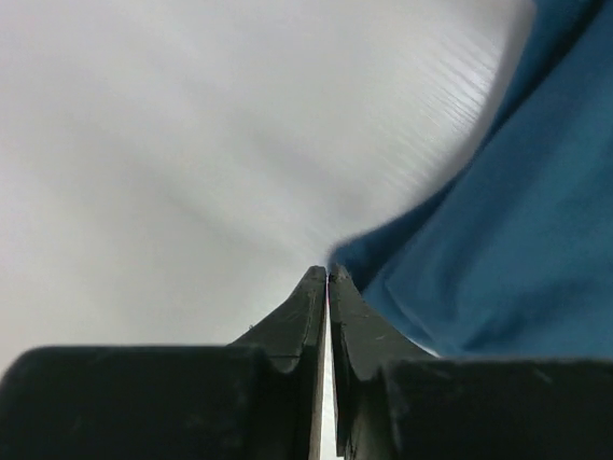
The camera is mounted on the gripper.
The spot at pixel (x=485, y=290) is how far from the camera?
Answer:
6.9 inches
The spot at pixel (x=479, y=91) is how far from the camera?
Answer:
7.0 inches
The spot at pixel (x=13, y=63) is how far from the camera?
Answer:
7.5 inches
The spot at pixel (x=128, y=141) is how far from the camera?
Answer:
7.6 inches
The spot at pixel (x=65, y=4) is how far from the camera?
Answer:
7.2 inches
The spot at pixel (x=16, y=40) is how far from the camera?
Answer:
7.4 inches
